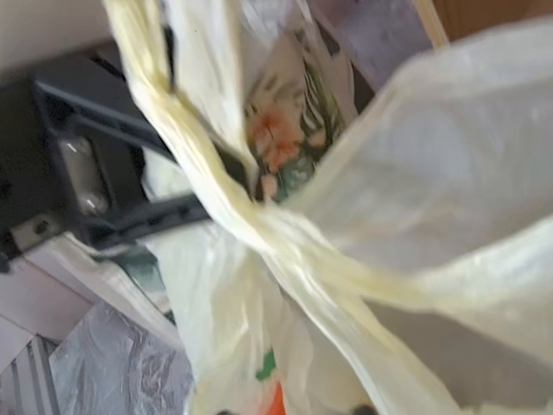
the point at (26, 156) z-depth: 0.170m
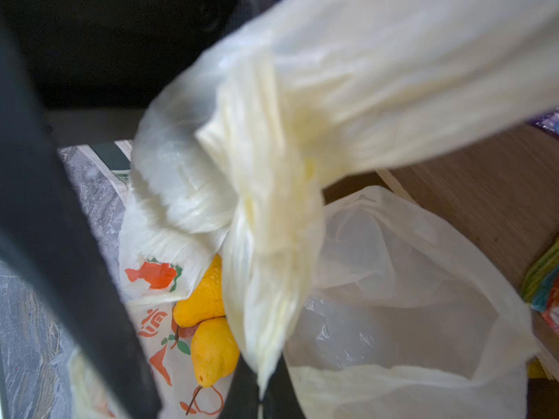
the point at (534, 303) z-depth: 0.160m
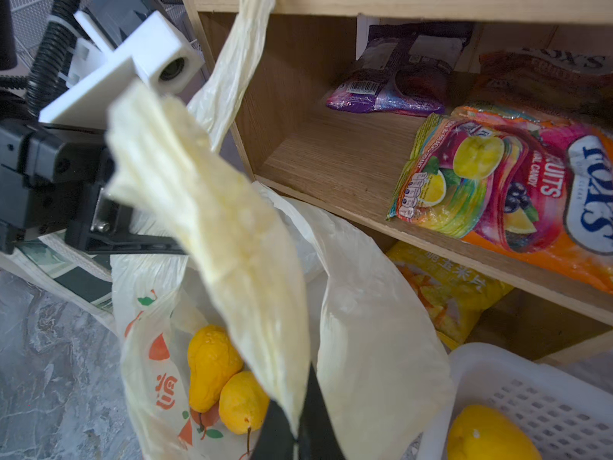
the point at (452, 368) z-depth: 0.221m
